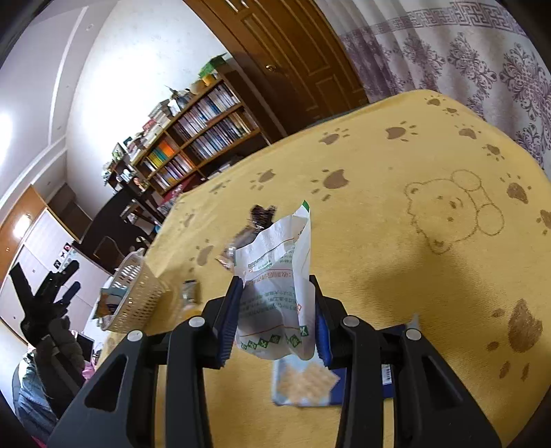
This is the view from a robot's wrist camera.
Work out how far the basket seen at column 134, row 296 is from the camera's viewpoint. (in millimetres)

278 mm

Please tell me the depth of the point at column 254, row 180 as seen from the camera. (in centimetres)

43.4 cm

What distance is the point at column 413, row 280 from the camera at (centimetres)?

14.5 cm

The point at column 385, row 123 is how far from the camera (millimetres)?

312 mm

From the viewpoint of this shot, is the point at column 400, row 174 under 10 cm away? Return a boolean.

false

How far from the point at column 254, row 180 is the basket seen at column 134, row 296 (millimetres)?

322 mm

